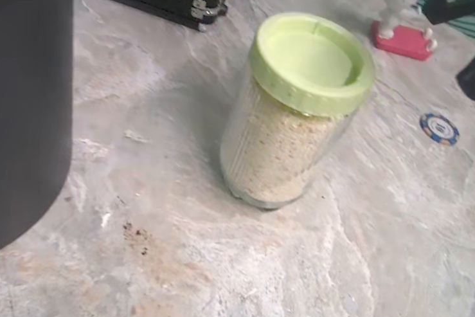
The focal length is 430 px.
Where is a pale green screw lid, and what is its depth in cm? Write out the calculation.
Position in the image: (312, 64)
Endpoints: (256, 37), (367, 92)
Size in the image = √((367 − 256)² + (92 − 37)²) = 124 px
True size ≈ 7.6 cm
Distance from the camera = focal length × true size ÷ size in the image = 430 × 7.6 ÷ 124 = 26.4 cm
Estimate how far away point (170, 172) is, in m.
0.370
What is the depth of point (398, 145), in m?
0.435
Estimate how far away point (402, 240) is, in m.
0.363
